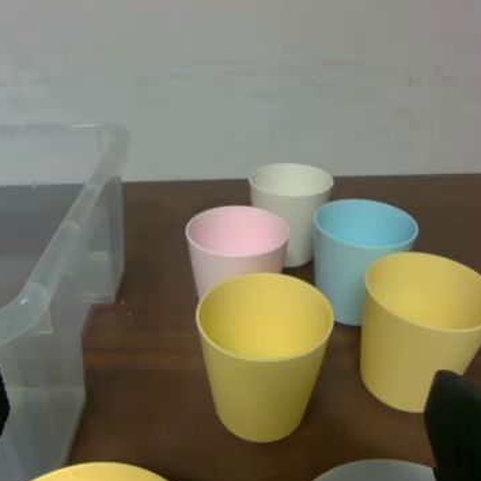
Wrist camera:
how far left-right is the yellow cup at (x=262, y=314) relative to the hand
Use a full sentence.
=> The left/right displacement of the yellow cup at (x=262, y=314) relative to the tool tip is 0.033m right.
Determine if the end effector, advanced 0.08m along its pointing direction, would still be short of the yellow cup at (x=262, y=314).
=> yes
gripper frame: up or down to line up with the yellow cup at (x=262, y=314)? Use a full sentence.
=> For pointing at the yellow cup at (x=262, y=314), the required vertical shift in gripper coordinates is down.
